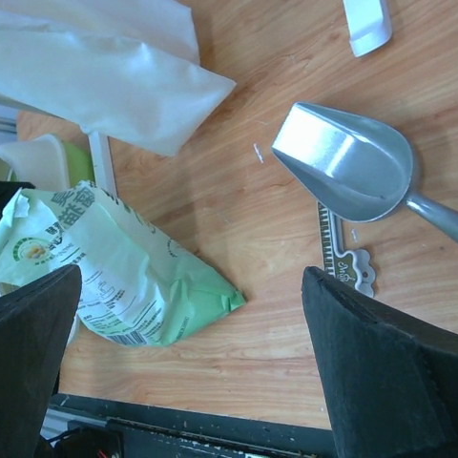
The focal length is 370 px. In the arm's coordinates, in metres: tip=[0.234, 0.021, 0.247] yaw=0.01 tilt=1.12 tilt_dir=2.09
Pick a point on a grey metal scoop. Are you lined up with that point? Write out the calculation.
Grey metal scoop: at (352, 159)
Spot straight below the gripper: (392, 258)
Error right in the picture ≈ -0.030 m
Error up in the picture ≈ 0.088 m
Picture right, in the arm's axes = (cos(yaw), sin(yaw)) = (cos(0.01), sin(0.01)) = (1.000, 0.010)
Picture up, in the arm's axes = (-sin(yaw), cos(yaw)) = (-0.010, 1.000)
Move = error right · picture right + error up · picture up = -0.030 · (1.000, 0.010) + 0.088 · (-0.010, 1.000) = (-0.031, 0.088) m
Target = tip + move = (0.234, 0.021) + (-0.031, 0.088) = (0.203, 0.109) m
Distance to move = √((-0.031)² + 0.088²) = 0.093 m
Lined up (within 0.02 m)? 0.093 ≥ 0.02, so no
